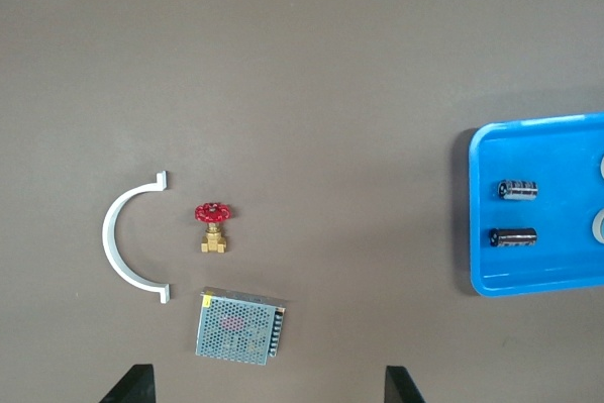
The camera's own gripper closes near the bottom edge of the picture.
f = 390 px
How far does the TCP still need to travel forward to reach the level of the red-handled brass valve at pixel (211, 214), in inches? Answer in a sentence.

Counting only the direction the gripper points, the red-handled brass valve at pixel (211, 214) is ahead of the jaw tips by 15.9 in.

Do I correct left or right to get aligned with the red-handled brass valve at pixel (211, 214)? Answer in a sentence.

From the hand's current position, the red-handled brass valve at pixel (211, 214) is to the left.

